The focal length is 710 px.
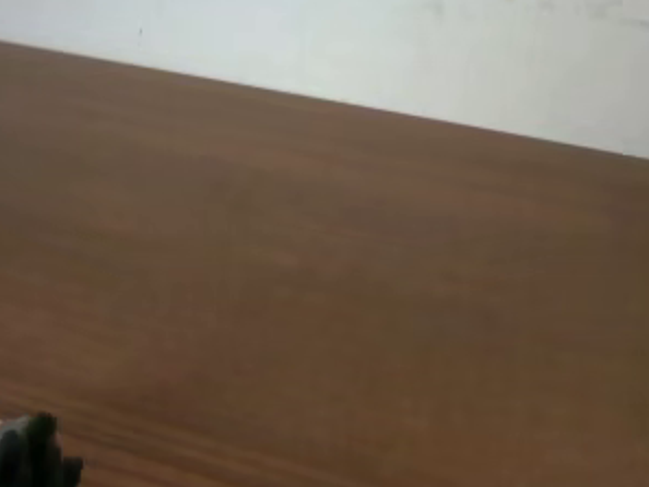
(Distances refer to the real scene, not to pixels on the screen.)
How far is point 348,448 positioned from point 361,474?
0.01m

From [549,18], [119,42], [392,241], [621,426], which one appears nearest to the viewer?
[621,426]

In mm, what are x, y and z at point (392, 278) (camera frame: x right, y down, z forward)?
(42, 20, 423)

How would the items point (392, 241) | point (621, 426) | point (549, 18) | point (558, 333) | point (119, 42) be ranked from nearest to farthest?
point (621, 426) < point (558, 333) < point (392, 241) < point (549, 18) < point (119, 42)

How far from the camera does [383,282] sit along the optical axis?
421 millimetres

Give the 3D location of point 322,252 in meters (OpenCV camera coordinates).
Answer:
(0.000, 0.005, 0.444)

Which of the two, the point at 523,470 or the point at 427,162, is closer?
the point at 523,470

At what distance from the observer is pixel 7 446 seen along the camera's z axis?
88 millimetres

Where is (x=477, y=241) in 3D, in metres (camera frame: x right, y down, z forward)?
(0.102, -0.002, 0.463)

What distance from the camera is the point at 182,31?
0.65m

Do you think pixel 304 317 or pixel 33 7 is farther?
pixel 33 7

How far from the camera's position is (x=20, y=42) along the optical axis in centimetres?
70.8

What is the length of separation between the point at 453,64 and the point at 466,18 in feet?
0.14

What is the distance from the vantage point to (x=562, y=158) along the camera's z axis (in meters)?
0.57

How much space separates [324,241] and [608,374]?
18.8cm

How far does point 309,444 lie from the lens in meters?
0.32

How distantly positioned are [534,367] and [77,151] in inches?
14.07

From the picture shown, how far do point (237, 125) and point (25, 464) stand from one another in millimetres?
511

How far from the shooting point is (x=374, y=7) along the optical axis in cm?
58.8

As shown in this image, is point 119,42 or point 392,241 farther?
point 119,42

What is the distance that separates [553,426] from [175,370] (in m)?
0.18

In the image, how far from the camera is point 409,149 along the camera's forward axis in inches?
22.50

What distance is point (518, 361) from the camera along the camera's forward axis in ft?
1.21
